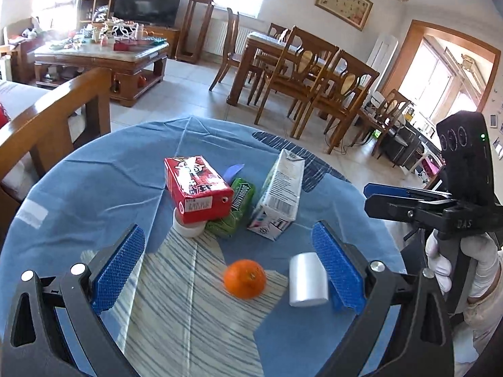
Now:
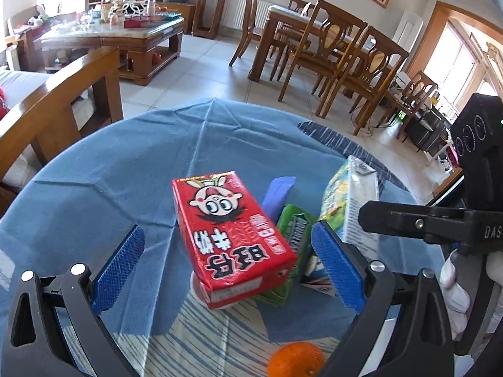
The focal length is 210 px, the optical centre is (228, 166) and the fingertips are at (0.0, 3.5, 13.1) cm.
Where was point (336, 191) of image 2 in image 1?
[273, 171]
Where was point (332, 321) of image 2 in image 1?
[272, 259]
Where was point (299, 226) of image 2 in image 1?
[243, 189]
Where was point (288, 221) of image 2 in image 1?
[236, 186]
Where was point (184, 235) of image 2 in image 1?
[170, 185]
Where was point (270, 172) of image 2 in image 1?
[228, 162]
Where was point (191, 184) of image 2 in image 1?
[176, 160]
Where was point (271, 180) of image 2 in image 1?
[229, 166]
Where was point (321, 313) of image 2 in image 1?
[263, 251]
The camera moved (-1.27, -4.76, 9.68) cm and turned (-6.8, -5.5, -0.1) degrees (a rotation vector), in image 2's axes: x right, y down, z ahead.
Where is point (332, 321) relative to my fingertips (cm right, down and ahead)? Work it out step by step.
Match in image 1: (272, 259)
Lens distortion: too large to triangulate
Estimated depth ≈ 11.8 cm
Right of the camera ≈ 8.3 cm
Down from the camera ≈ 12.5 cm
From the fingertips = (right, down, depth) - fingertips = (8.3, 12.5, 11.8) - (0.0, 3.5, 13.1) = (8.3, 9.0, -1.3) cm
Between the fingers? no
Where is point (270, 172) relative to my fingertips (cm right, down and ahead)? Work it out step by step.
Match in image 1: (228, 162)
Lens distortion: small
With the camera's turn undone = (228, 162) rotated by (6.8, 5.5, 0.1) degrees = (248, 137)
Shift in y = 137 - 172 = -35 px
Pixels from centre = 137 - 166 = -29 px
Depth = (focal length * move down - pixels from centre * move ahead) / shift = (210 * (-4.76) - (-29) * 9.68) / (-35) = (-999.6 - (-280.72)) / (-35) = -718.88 / (-35) = 20.5 cm
Right of the camera = (x - centre x) * depth / focal length = (270 - 228) * 20.5 / 210 = 4.1 cm
Down from the camera = (y - centre y) * depth / focal length = (172 - 166) * 20.5 / 210 = 0.6 cm
From the fingertips = (right, down, depth) - fingertips = (4.1, 0.6, 20.5) - (0.0, 3.5, 13.1) = (4.1, -2.9, 7.4) cm
Between the fingers? no
